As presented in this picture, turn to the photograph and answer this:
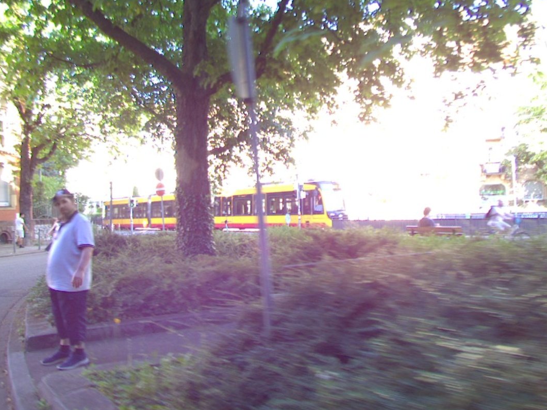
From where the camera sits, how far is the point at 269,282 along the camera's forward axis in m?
6.94

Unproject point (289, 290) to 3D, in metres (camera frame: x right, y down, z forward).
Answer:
(0.23, 1.16, 7.14)

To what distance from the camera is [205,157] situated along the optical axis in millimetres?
10235

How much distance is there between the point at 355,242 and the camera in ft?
26.5

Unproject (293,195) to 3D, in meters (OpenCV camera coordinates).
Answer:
(1.25, -0.54, 32.23)

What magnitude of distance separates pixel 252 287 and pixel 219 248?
3.96 m

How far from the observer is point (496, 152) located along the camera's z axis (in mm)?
52328

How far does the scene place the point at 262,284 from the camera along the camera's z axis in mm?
7164

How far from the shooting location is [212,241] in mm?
10179

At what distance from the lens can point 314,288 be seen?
7.18 meters

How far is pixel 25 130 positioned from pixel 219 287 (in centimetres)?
2250

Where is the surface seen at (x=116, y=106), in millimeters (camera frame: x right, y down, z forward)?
(-5879, -3579, 19432)

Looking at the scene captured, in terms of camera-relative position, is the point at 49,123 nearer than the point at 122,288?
No

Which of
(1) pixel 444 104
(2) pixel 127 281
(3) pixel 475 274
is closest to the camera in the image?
(3) pixel 475 274

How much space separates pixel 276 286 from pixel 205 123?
4.42 meters

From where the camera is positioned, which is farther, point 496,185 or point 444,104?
point 496,185

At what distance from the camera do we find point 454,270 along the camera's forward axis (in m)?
3.68

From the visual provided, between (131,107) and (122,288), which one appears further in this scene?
(131,107)

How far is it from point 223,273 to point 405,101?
4011 mm

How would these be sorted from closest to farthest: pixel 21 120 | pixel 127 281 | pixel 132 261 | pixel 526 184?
pixel 127 281 < pixel 132 261 < pixel 21 120 < pixel 526 184

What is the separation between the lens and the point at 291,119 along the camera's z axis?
2092 centimetres

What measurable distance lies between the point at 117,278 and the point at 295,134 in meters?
13.6

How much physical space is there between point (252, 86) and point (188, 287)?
3.65 m
